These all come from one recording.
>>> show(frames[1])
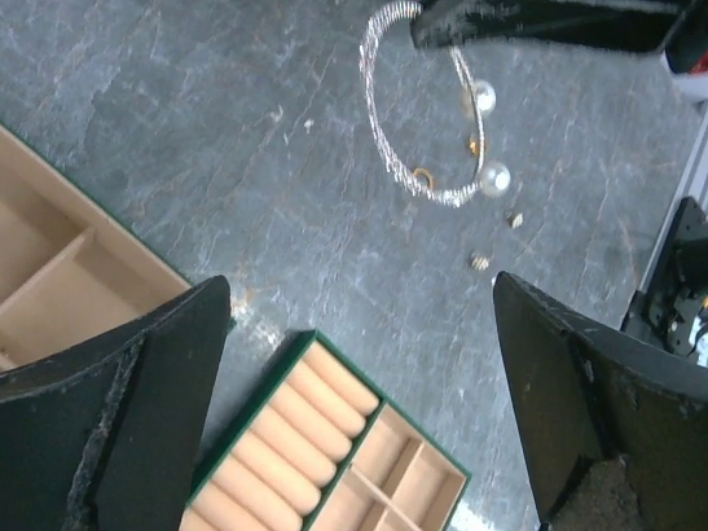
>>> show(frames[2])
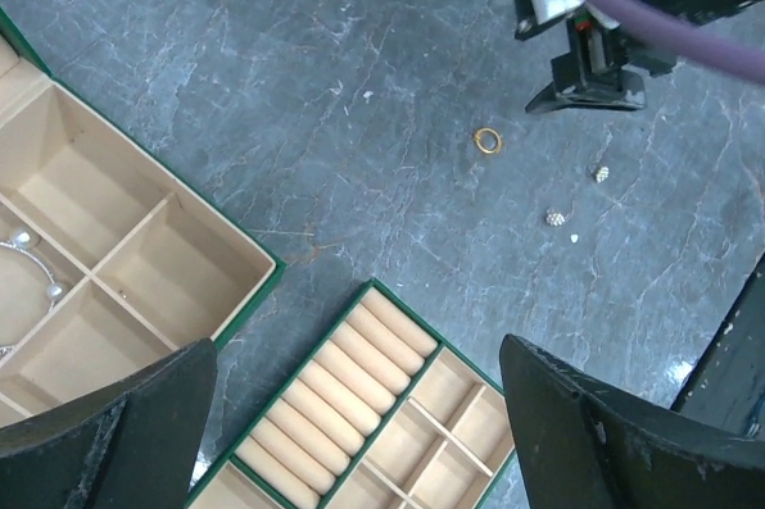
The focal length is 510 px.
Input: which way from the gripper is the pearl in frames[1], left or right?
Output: Right
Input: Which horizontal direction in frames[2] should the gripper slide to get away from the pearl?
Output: Right
